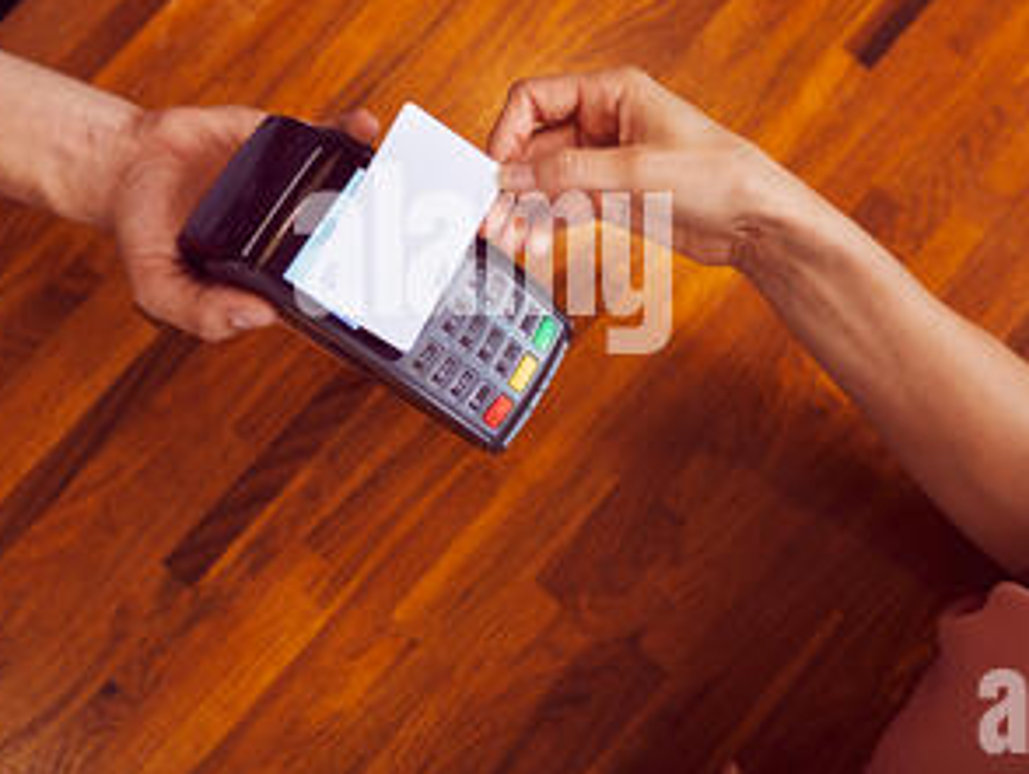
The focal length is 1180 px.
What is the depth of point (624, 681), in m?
0.517
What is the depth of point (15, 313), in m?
0.555
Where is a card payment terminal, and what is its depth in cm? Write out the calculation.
Position in the image: (456, 337)
Edges: (218, 180), (540, 397)
Span in pixels = √((540 - 218)² + (397 - 180)²) = 388 px
Actual span ≈ 16.5 cm
Distance = focal length · actual span / span in pixels = 1180 · 16.5 / 388 = 50.2 cm
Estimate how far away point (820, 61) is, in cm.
56.5
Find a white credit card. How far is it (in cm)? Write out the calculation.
Position in the image: (400, 229)
Edges: (344, 320), (460, 138)
Span in pixels = √((460 - 344)² + (320 - 138)²) = 216 px
Actual span ≈ 8.4 cm
Distance = focal length · actual span / span in pixels = 1180 · 8.4 / 216 = 45.9 cm
